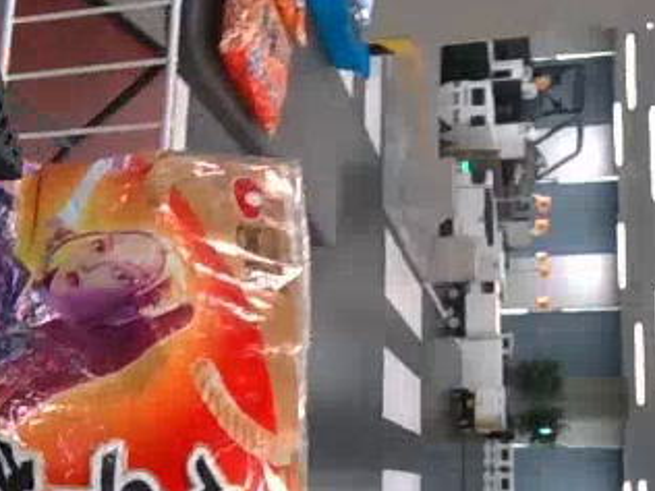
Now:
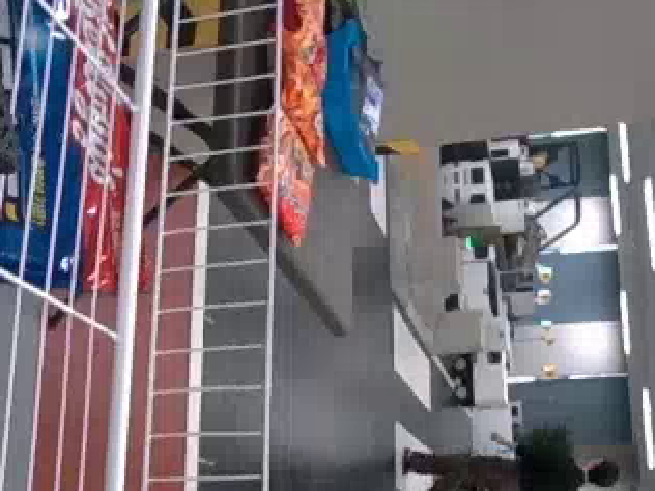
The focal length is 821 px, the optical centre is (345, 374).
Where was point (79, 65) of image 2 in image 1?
out of view
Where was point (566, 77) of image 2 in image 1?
out of view
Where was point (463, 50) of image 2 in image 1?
out of view
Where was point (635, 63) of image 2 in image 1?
out of view
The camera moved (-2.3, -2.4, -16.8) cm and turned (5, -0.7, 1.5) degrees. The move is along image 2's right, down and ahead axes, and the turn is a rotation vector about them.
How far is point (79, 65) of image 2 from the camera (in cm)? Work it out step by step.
Match in image 1: out of view, so can't triangulate
Depth by eye ≈ 50.8 cm
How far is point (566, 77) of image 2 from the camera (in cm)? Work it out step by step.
Match in image 1: out of view, so can't triangulate
Depth by eye ≈ 222.9 cm
